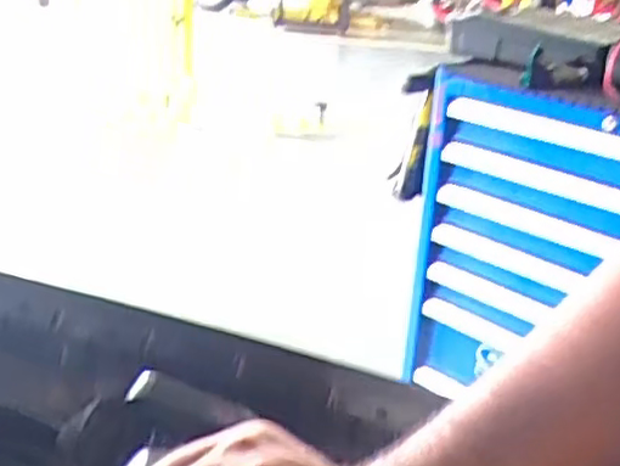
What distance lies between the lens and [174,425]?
0.457 metres

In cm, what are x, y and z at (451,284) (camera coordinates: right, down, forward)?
(27.8, 10.1, 152.2)

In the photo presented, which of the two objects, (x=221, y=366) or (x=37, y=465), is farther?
(x=221, y=366)

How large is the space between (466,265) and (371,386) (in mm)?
1000

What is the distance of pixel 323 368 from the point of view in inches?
21.25

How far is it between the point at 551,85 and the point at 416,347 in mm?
622

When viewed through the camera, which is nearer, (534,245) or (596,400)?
(596,400)

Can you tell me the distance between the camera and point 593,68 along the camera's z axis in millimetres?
1261

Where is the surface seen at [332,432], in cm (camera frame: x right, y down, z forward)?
(1.6, 14.1, 54.5)

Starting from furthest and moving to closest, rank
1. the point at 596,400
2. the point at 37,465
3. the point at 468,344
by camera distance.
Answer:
1. the point at 468,344
2. the point at 37,465
3. the point at 596,400

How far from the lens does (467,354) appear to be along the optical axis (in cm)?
155.6

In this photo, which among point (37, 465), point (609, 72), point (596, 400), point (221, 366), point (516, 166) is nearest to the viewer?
point (596, 400)

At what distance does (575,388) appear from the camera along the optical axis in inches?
14.05

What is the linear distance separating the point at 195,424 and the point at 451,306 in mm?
1128

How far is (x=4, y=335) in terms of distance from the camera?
560mm

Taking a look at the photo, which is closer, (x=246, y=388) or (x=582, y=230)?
(x=246, y=388)

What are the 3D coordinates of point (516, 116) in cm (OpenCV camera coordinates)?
(33.2, -18.6, 126.9)

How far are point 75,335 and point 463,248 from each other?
1.040 metres

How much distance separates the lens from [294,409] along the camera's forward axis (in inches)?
21.44

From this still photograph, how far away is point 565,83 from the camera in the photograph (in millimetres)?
1252

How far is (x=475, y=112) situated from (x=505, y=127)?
0.210 feet

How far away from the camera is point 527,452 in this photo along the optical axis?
353 millimetres

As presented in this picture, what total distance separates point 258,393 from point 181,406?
95 millimetres
